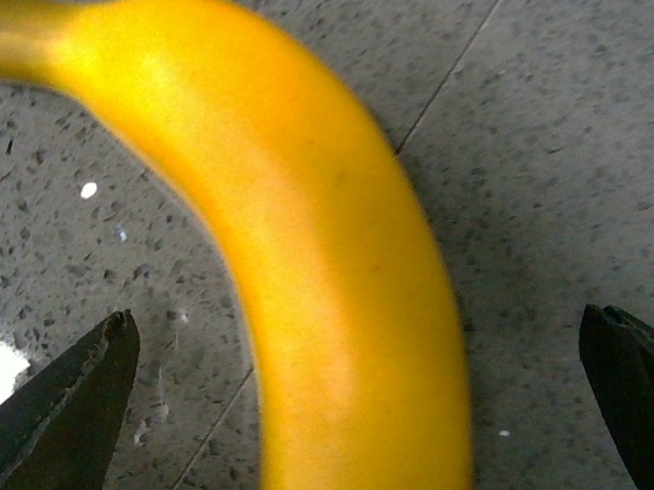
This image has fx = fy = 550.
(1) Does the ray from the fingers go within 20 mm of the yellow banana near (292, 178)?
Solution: no
